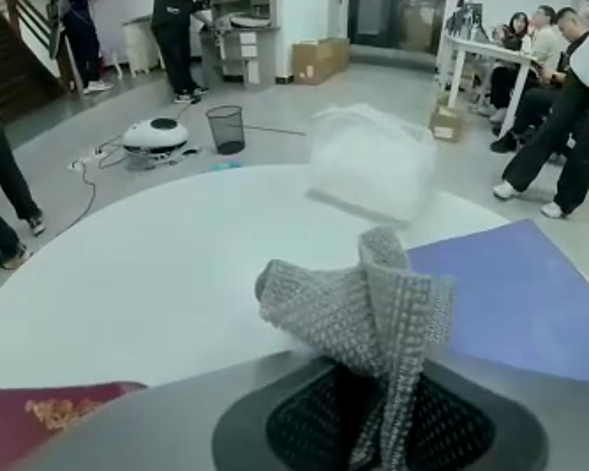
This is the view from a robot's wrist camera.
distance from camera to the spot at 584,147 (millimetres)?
777 millimetres

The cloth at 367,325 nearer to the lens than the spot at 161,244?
yes

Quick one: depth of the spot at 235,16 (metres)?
2.442 metres

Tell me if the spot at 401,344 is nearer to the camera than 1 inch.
no

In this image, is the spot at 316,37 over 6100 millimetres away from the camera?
no

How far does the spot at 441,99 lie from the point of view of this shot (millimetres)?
1744 millimetres

